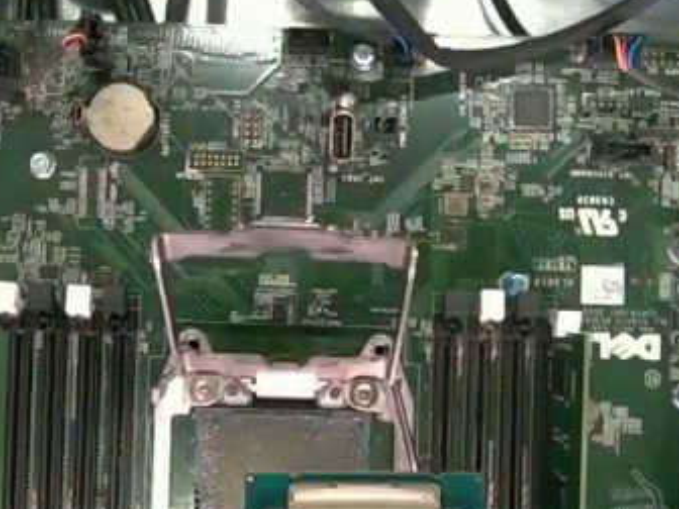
**How far is point (201, 259) from me, looking through this camera? Tell me briefly.**
Around 0.24 metres.

**distance camera point (443, 396)
Tell me briefly.**
The depth is 0.24 metres.

**I'd like to know the distance between point (201, 259) and point (235, 140). Tell me briefly.**
It's about 0.04 metres.

**Point (287, 186) is how far from the camera? Tell me briefly.**
About 0.24 metres.

**Report the point-to-point distance between point (102, 396) and point (287, 186). Tell me briefly.**
About 0.08 metres, straight-line.

